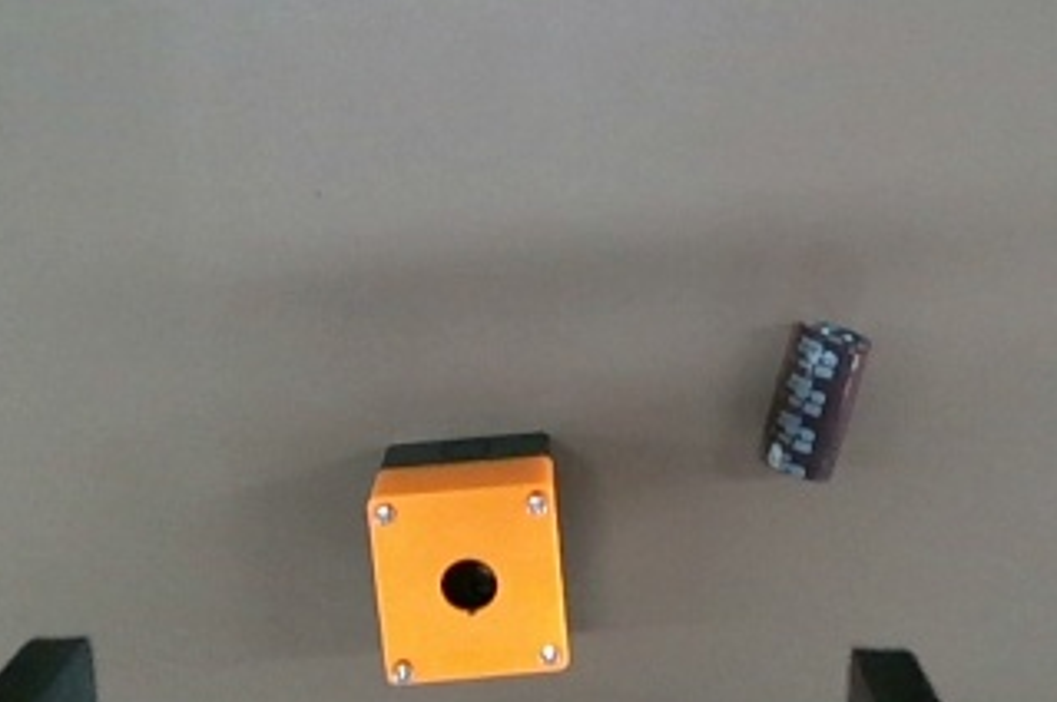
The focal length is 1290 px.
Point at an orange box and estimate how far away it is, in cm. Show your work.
Position in the image: (462, 508)
Endpoints: (457, 443), (476, 677)
Size in the image = √((476 - 457)² + (677 - 443)²) = 235 px
Actual size ≈ 9.3 cm
Distance = focal length · actual size / size in the image = 1290 · 9.3 / 235 = 51.1 cm
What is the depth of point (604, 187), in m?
0.538
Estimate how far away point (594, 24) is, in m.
0.526
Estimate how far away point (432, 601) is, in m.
0.501
